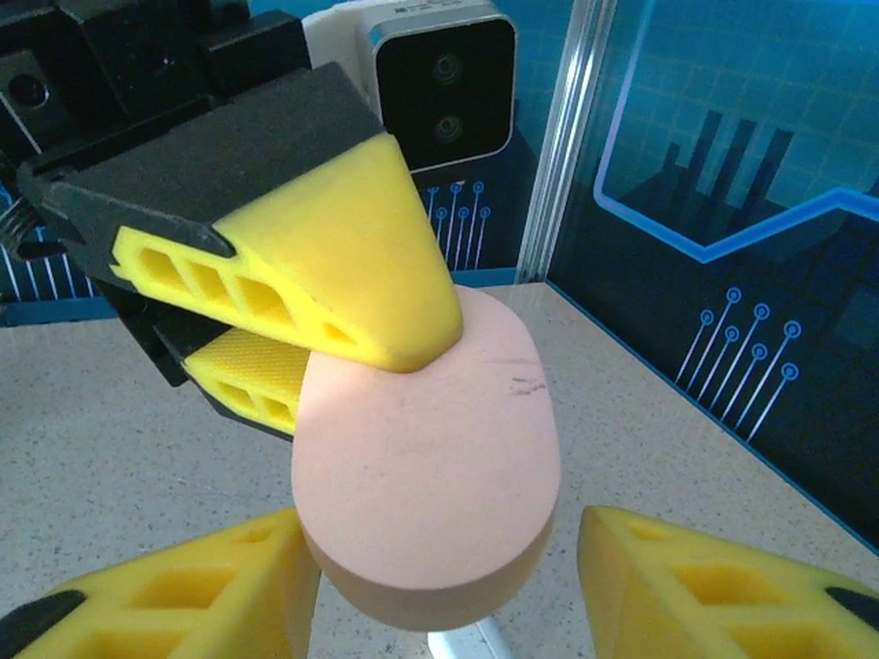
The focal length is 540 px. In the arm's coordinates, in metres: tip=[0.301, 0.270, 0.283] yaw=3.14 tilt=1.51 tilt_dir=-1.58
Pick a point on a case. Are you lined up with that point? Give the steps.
Case: at (427, 468)
Going straight down, the gripper lands at: (449, 534)
Offset right in the image: about -0.006 m
Offset up in the image: about -0.008 m (measured in the arm's xy plane; from this camera angle, the point appears above the landing spot)
Image right, in the arm's axes = (cos(yaw), sin(yaw)) = (cos(3.14), sin(3.14)) = (-1.000, 0.002)
Image up, in the arm's axes = (-sin(yaw), cos(yaw)) = (-0.002, -1.000)
Move = offset right * image right + offset up * image up = -0.006 * (-1.000, 0.002) + (-0.008) * (-0.002, -1.000) = (0.006, 0.008) m
New position = tip + move = (0.301, 0.270) + (0.006, 0.008) = (0.307, 0.278) m
Length of the move = sqrt(0.006^2 + 0.008^2) = 0.010 m
Lined up (within 0.02 m)? 0.010 < 0.02, so yes
